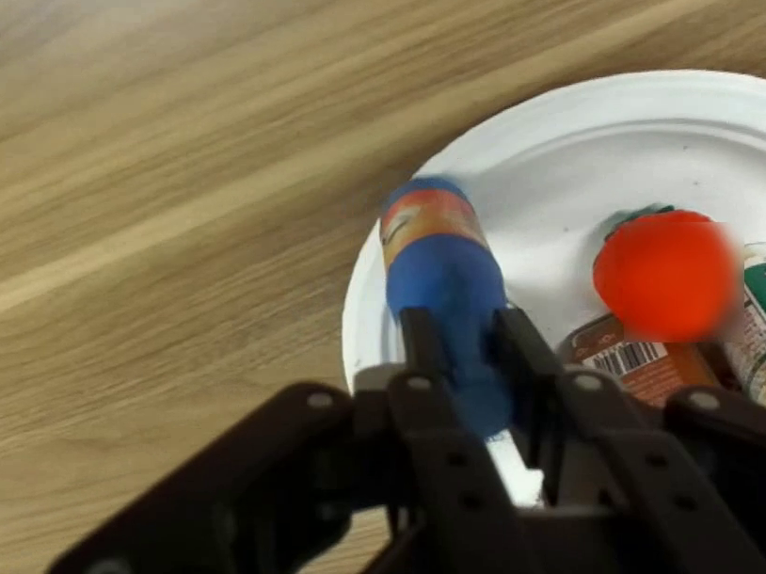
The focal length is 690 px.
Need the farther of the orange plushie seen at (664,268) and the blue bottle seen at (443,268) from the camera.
the orange plushie

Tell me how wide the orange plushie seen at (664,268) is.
43 mm

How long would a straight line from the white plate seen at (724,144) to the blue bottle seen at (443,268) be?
125 mm

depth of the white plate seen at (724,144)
236 mm

